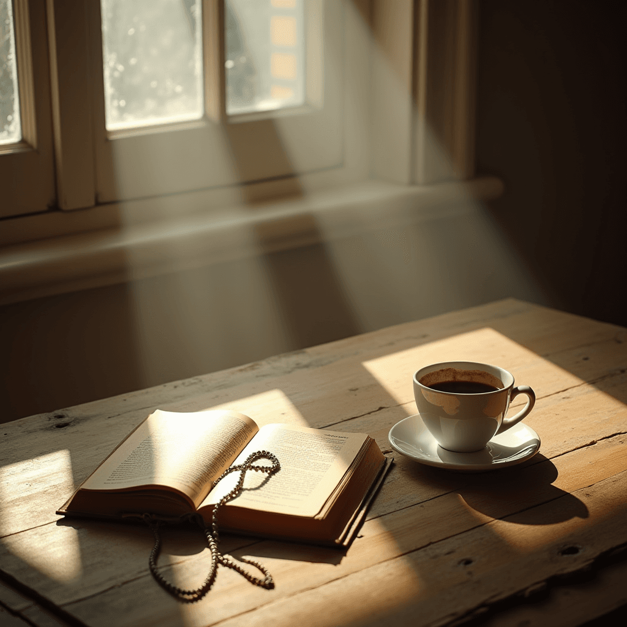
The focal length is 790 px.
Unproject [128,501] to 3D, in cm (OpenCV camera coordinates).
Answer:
(-18, 19, 78)

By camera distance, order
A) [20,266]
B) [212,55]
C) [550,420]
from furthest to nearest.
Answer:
[212,55] > [20,266] > [550,420]

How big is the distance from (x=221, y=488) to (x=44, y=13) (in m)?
0.96

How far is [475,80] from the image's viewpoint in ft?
5.90

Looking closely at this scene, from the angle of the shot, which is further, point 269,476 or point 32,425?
point 32,425

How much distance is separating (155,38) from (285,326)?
644 millimetres

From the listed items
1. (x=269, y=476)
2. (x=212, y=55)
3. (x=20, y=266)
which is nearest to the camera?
(x=269, y=476)

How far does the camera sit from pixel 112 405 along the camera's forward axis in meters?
1.07

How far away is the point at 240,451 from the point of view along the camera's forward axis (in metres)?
0.89

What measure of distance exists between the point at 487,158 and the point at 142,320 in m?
0.95

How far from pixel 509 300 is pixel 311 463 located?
77cm

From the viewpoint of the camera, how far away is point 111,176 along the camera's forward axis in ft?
4.93

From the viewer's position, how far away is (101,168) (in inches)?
58.7

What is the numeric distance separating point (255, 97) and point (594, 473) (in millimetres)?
1133

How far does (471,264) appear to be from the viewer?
1.99 meters

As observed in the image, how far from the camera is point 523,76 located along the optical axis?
6.34ft

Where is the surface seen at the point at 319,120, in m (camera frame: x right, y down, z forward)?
(0.01, -0.43, 1.77)

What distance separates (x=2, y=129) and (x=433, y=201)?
91cm

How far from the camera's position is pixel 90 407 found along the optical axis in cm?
106

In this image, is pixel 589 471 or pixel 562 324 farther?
pixel 562 324

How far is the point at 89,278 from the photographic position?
4.58ft

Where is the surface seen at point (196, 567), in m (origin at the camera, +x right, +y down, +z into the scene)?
(-0.11, 0.23, 0.71)

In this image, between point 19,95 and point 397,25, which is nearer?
point 19,95
